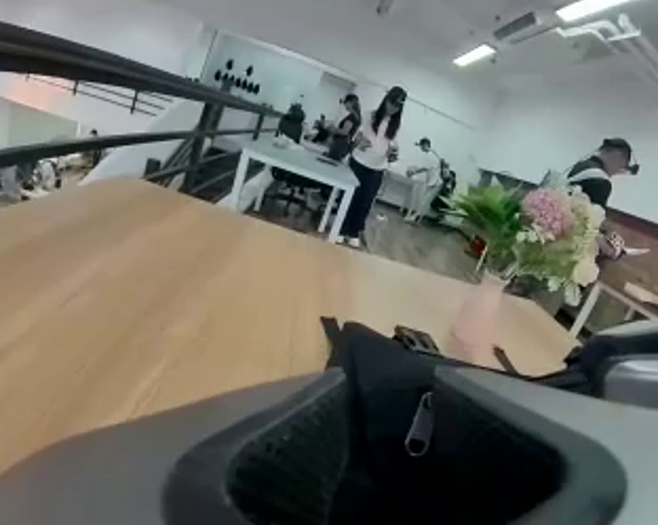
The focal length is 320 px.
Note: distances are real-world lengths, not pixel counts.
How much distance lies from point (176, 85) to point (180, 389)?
116.6cm

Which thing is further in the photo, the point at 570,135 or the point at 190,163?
the point at 570,135

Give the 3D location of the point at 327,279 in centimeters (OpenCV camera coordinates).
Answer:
(-0.2, 3.1, 59.1)

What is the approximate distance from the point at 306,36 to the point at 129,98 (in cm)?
342.5

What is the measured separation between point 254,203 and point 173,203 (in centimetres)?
256.4

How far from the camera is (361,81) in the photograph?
16.790ft

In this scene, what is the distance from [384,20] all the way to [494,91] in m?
2.50

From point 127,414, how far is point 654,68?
12.510 feet

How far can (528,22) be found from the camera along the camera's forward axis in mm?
2194

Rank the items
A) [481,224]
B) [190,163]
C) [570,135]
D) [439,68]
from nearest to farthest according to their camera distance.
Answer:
[481,224]
[190,163]
[570,135]
[439,68]

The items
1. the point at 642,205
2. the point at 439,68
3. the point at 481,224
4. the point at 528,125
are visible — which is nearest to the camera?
the point at 481,224

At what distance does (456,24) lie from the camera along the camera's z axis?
12.811 feet

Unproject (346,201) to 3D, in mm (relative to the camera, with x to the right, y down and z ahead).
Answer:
(111, -396, 2041)

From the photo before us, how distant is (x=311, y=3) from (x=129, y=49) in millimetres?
3389

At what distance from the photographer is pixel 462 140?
5302mm

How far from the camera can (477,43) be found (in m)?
4.09

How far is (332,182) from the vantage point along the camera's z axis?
198.5cm

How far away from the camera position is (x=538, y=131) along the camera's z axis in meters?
3.85

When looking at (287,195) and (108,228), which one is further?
(287,195)

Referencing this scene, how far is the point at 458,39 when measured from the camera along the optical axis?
434.7cm

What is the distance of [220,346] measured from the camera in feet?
1.15

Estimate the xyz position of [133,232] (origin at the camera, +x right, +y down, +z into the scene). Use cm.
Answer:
(-32.3, -4.1, 50.2)

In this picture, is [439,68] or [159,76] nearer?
[159,76]
